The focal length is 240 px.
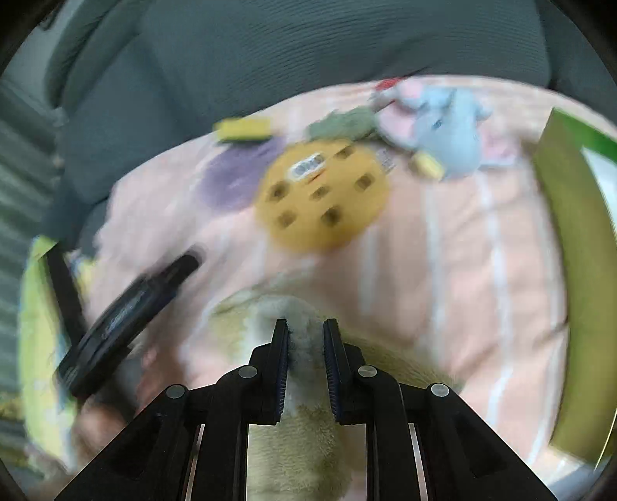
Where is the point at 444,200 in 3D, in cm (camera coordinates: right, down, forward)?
(11.6, -4.5, 18.0)

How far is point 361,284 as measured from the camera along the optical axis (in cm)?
18.0

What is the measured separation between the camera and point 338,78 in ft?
0.897

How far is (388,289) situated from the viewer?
0.558ft

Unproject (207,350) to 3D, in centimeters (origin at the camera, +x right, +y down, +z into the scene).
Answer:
(-10.1, 9.9, 20.9)

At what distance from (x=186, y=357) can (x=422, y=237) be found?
0.847 feet

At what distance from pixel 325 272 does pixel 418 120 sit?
0.518ft

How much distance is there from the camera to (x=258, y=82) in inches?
11.69

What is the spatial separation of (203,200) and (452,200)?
0.260m

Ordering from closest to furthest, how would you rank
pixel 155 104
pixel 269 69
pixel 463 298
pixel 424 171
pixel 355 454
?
pixel 355 454
pixel 463 298
pixel 424 171
pixel 269 69
pixel 155 104

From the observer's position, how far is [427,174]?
177 mm

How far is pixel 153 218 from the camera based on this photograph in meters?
0.358

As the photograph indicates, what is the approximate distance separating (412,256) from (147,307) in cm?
19.1

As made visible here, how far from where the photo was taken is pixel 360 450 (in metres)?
0.112

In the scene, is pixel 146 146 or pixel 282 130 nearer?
pixel 282 130

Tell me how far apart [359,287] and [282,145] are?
183mm

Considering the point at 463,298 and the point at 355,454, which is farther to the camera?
the point at 463,298

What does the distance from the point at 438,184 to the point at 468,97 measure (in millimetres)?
86

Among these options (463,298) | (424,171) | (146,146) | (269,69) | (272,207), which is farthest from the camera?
(146,146)

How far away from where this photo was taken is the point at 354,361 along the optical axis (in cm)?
8.4

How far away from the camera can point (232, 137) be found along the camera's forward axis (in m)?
0.245

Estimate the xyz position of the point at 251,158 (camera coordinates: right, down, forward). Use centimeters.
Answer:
(-6.6, -10.6, 25.8)
